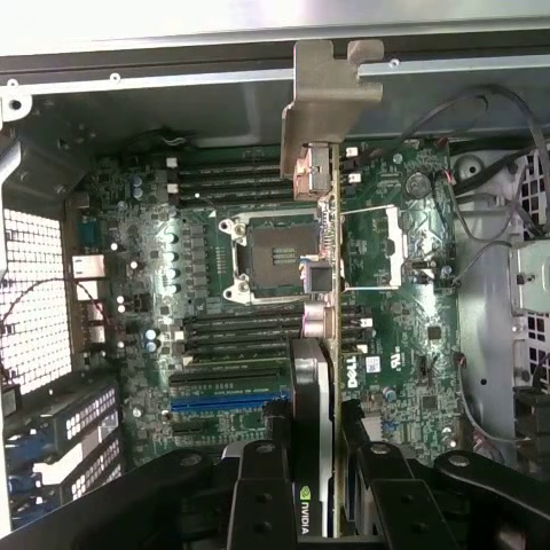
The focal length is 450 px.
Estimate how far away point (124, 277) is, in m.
0.368
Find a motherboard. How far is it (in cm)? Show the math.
Pixel: (226, 268)
Opposite edges: (84, 312), (455, 301)
Span in pixels = sqrt((455 - 84)^2 + (312 - 301)^2) = 371 px
Actual span ≈ 30.1 cm
Distance from the camera = focal length * actual span / span in pixels = 450 * 30.1 / 371 = 36.5 cm
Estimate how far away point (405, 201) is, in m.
0.373
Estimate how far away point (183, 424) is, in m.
0.369
